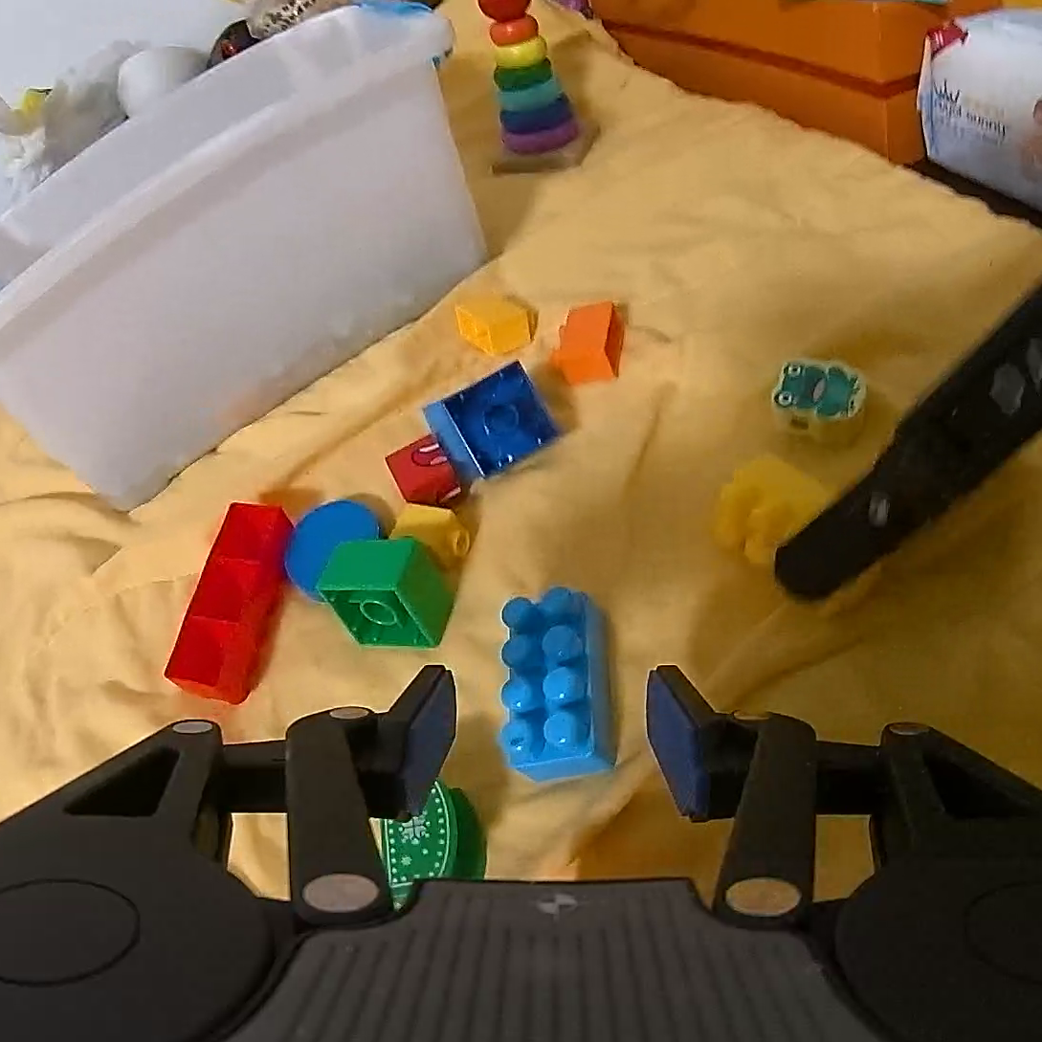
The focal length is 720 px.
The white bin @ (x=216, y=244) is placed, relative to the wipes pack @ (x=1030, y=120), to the left in this shot.
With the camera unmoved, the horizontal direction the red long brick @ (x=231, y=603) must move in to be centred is right.
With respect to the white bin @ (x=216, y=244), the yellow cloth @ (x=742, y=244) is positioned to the right in the frame.
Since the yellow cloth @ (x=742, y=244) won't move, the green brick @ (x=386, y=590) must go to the right in the image to meet it.
